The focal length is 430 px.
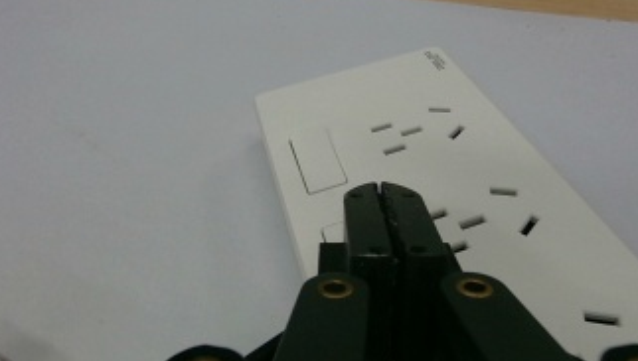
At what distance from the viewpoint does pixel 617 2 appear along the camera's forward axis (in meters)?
0.27

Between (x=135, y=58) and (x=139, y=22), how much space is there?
1.92 inches

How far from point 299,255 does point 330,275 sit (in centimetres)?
4.5

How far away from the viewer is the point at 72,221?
18.2 centimetres

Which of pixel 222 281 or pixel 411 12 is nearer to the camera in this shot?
pixel 222 281

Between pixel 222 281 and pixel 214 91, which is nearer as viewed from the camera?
pixel 222 281

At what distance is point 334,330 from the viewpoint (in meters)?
0.06

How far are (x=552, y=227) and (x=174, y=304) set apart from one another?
122 millimetres

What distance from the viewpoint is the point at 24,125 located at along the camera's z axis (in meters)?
0.24

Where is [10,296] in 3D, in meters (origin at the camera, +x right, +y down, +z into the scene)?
(-0.112, 0.043, 0.160)

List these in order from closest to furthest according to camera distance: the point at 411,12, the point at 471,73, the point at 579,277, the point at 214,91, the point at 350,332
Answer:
the point at 350,332 < the point at 579,277 < the point at 471,73 < the point at 214,91 < the point at 411,12

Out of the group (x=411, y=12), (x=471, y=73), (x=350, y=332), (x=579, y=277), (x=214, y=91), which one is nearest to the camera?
(x=350, y=332)

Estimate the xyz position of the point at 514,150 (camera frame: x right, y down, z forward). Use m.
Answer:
(0.065, -0.010, 0.139)

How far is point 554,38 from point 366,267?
0.676 feet

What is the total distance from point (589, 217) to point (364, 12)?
0.19 metres

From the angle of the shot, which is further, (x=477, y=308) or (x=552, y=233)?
(x=552, y=233)

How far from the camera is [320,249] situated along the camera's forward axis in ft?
0.29

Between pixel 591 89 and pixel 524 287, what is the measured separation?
0.425 feet

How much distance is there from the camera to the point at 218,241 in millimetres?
163

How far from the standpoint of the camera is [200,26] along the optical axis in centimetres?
28.5

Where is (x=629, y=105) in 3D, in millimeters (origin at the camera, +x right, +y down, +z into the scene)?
(135, -33, 179)

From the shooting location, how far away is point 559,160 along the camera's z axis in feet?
0.54

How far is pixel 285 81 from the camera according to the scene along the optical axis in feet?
0.75
